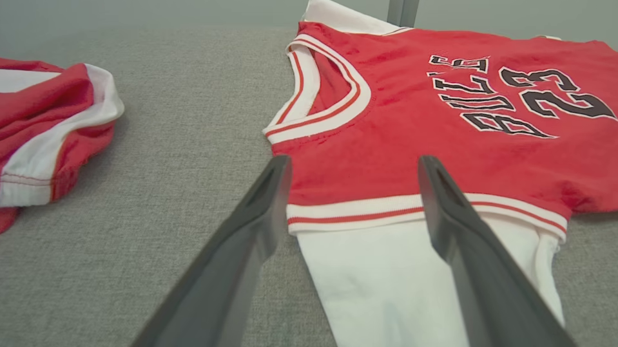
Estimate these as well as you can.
| deeper of point (429, 329) and point (586, 116) | Point (586, 116) |
| closest to lens, point (564, 194) or point (470, 78) | Point (564, 194) |
| camera distance point (287, 284) minus point (446, 218) | 8.9 centimetres |
| camera range to point (35, 157) | 18.4 centimetres |
| estimated 3D distance, point (586, 116) to point (429, 329) | 24.0 centimetres |
| point (35, 157) to point (446, 218) straight line | 21.5 centimetres |
